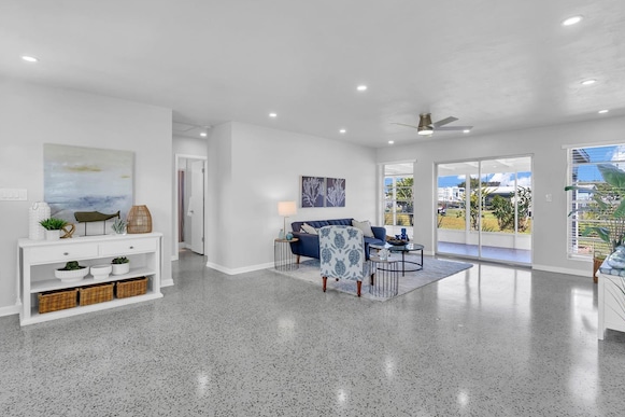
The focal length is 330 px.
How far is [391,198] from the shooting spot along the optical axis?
881 cm

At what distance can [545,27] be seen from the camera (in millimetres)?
2647

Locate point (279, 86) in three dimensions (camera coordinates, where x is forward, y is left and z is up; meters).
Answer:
(4.03, 0.41, 1.50)

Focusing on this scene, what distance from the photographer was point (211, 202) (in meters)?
6.22

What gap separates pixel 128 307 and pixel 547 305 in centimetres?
519

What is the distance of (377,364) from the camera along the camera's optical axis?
2572mm

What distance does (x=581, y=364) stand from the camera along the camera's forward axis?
258 centimetres

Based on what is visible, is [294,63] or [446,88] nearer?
[294,63]

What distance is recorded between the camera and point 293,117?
18.2 ft

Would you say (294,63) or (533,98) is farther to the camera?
(533,98)

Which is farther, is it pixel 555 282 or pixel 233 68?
pixel 555 282

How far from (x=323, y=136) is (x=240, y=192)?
96.4 inches

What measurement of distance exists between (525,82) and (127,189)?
5.25 m

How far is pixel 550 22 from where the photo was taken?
2.57m

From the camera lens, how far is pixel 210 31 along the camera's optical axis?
270 centimetres

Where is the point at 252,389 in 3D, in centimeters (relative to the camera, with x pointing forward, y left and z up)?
(223, 42, -125)

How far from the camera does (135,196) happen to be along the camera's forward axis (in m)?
4.59

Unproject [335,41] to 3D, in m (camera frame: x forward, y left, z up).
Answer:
(2.87, -0.20, 1.46)

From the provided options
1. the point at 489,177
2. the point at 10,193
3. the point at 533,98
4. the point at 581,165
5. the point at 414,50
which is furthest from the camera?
the point at 489,177

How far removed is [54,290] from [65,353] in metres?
1.34

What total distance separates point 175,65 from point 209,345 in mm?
2784

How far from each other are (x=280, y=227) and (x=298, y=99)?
9.09 feet

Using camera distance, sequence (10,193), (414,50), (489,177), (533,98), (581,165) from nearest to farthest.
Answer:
1. (414,50)
2. (10,193)
3. (533,98)
4. (581,165)
5. (489,177)
